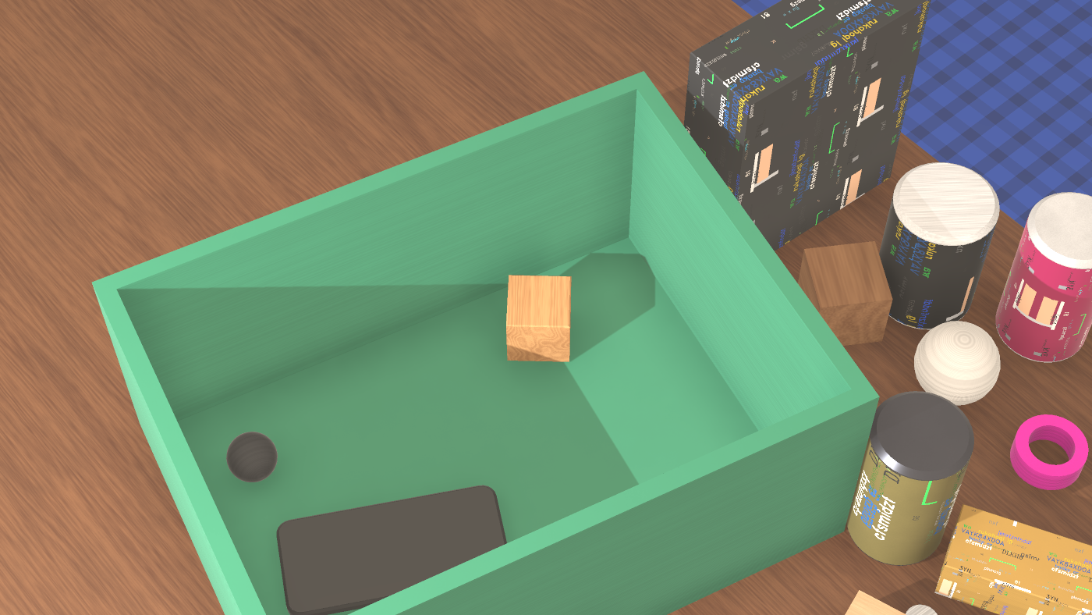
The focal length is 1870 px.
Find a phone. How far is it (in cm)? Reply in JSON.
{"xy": [383, 548], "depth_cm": 125.6}
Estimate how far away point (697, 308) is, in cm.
133.8
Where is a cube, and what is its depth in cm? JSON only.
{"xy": [538, 318], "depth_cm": 132.0}
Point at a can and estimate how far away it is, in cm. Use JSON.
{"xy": [909, 477], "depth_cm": 116.3}
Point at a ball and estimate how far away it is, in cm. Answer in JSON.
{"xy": [957, 362], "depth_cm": 129.0}
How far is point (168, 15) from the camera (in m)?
1.560
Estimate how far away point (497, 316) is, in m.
1.376
